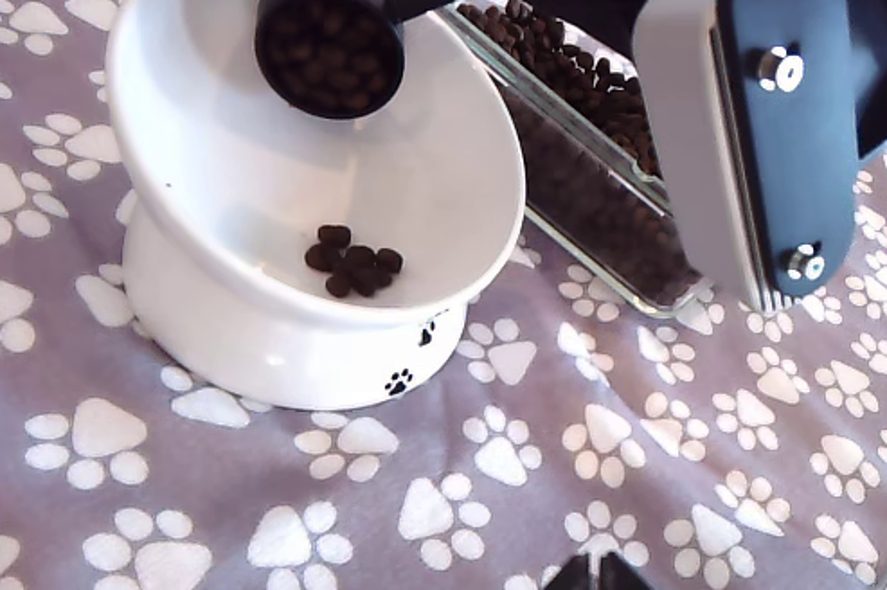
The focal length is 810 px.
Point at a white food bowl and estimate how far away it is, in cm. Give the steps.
Position in the image: (215, 177)
Edge pixels: (134, 185), (524, 185)
Size in the image = 524 - 134 = 390 px
True size ~ 12.4 cm
Depth = focal length * true size / size in the image = 810 * 12.4 / 390 = 25.8 cm
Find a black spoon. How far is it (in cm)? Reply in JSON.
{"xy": [328, 42], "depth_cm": 25.8}
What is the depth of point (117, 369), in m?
0.255
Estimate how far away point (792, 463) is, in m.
0.355
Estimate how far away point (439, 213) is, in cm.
29.7
